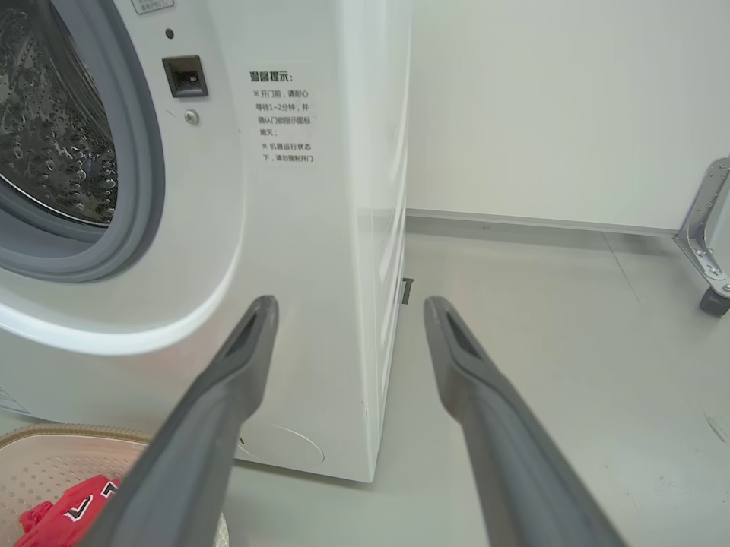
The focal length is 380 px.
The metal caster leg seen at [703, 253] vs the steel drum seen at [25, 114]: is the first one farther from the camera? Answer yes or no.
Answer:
yes
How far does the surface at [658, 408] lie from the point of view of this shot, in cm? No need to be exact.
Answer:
55 centimetres
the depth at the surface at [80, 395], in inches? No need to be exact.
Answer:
16 inches
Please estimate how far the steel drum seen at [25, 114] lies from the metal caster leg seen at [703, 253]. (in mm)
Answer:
1187 millimetres
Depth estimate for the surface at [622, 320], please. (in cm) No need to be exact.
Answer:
70 centimetres
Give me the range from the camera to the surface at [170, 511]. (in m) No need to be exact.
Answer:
0.05 metres
